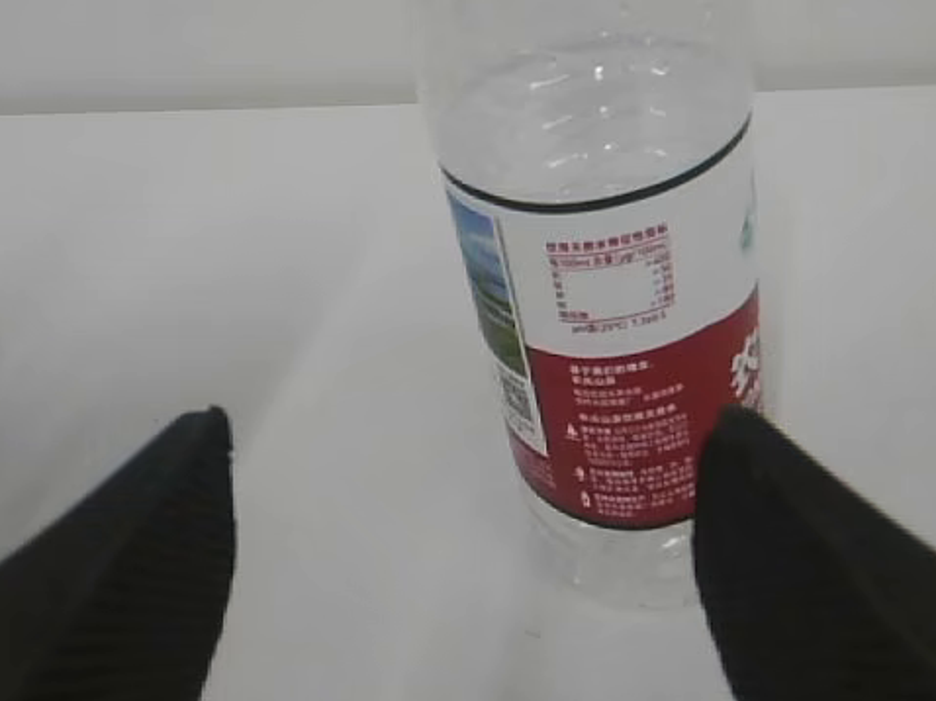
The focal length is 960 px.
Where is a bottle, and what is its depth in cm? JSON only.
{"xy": [586, 91], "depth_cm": 16.6}
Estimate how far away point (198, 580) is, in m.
0.100
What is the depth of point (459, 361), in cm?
32.5
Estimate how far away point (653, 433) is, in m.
0.201
